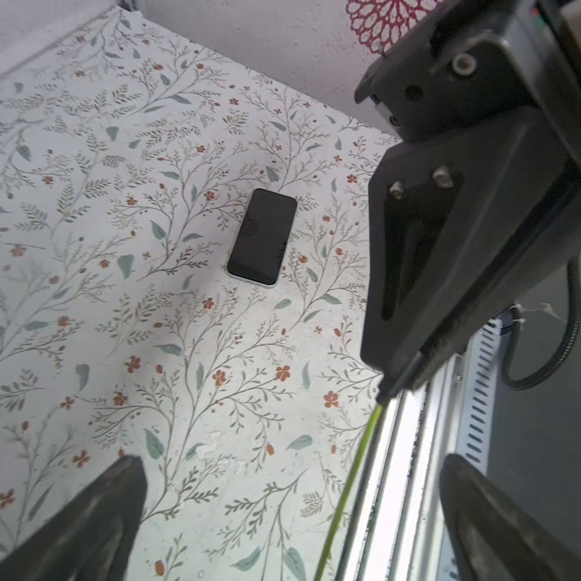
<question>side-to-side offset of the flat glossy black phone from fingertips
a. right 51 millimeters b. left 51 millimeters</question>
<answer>b. left 51 millimeters</answer>
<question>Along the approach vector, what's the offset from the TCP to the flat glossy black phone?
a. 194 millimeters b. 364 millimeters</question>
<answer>b. 364 millimeters</answer>
